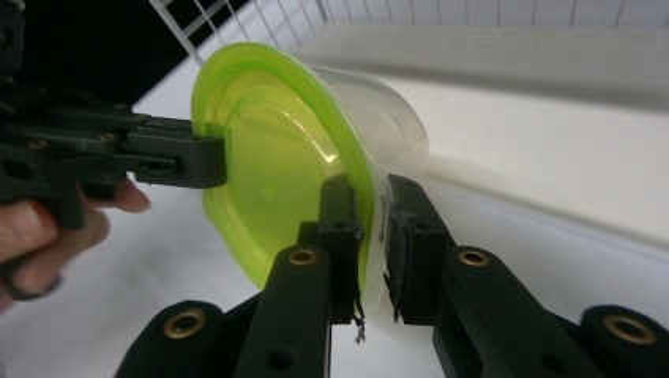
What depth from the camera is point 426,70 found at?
27.5cm

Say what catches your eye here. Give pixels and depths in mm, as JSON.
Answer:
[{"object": "green lid", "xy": [276, 181], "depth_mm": 145}]

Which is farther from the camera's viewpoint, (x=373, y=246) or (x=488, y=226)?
(x=488, y=226)

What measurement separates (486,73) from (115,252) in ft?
1.097

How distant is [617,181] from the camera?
0.173 m

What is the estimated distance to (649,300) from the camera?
153mm

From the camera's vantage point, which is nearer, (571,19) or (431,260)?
(431,260)

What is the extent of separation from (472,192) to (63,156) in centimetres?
20.9

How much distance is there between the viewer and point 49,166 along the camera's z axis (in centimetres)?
12.8

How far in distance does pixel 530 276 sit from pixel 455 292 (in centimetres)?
13.5

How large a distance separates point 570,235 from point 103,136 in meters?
0.232

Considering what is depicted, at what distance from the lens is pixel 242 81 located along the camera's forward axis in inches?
5.86

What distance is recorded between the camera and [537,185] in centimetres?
18.7

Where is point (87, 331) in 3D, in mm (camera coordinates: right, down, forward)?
(-183, 106, 252)

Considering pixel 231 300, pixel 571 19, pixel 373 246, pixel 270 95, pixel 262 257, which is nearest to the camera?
pixel 373 246

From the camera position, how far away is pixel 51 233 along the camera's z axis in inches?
6.28

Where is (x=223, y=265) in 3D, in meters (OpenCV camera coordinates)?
(-0.080, 0.055, 0.247)

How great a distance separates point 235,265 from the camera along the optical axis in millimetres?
243
